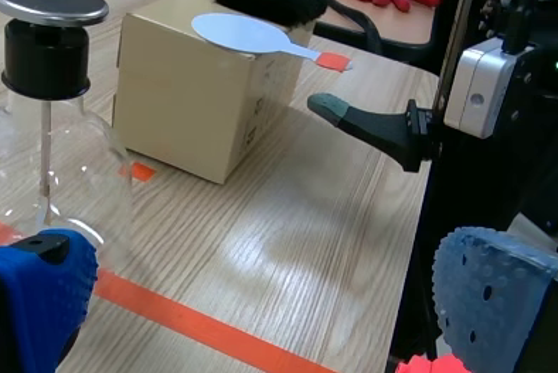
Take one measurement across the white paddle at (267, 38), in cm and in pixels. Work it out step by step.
Real span ≈ 10.5 cm
Edges: (191, 22), (341, 55)
Span in the image = √((341 - 191)² + (55 - 22)²) = 154 px
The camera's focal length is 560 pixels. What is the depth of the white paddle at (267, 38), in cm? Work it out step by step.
Depth = focal length × real span / span in the image = 560 × 10.5 / 154 = 38.2 cm
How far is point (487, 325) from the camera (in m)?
0.103
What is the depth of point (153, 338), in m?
0.302
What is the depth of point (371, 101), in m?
0.599
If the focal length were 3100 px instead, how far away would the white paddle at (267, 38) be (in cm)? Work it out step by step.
Depth = focal length × real span / span in the image = 3100 × 10.5 / 154 = 211.4 cm
